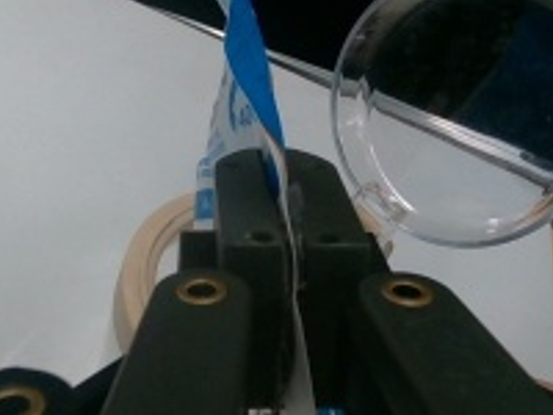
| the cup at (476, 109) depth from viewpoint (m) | 0.185 |
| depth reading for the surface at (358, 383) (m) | 0.082 |
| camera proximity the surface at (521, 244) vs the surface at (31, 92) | surface at (31, 92) |
